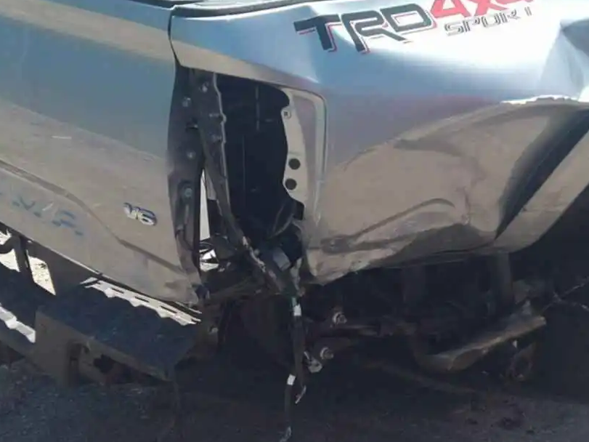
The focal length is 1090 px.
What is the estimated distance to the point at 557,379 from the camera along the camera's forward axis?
3.83 m

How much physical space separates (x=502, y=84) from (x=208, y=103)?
722 millimetres

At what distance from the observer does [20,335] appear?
9.79 feet

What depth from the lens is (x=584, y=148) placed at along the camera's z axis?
2.78 m

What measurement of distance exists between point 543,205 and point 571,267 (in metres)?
0.95

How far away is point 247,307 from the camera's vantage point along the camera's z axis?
3.07 metres

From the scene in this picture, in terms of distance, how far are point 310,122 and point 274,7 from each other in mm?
251

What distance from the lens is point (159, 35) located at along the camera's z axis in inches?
93.6

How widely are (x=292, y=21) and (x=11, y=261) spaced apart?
8.38 feet

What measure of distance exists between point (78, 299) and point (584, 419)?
1909 mm

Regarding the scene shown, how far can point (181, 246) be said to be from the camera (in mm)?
2448

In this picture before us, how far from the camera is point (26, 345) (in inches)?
116

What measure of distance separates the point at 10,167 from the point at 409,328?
116cm

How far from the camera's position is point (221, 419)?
12.4 ft

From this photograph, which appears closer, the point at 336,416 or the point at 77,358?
the point at 77,358

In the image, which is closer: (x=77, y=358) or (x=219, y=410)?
(x=77, y=358)

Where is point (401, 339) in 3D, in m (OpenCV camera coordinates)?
(0.32, 0.35, 3.22)

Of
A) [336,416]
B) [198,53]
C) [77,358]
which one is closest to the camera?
[198,53]

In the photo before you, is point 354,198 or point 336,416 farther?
point 336,416

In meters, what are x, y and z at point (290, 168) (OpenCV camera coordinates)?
(-0.01, -0.11, 2.39)

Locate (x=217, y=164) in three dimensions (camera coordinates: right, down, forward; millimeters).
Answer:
(-165, -120, 2390)

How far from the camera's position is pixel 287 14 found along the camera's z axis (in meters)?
2.36

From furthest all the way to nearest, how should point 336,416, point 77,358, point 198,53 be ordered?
point 336,416, point 77,358, point 198,53
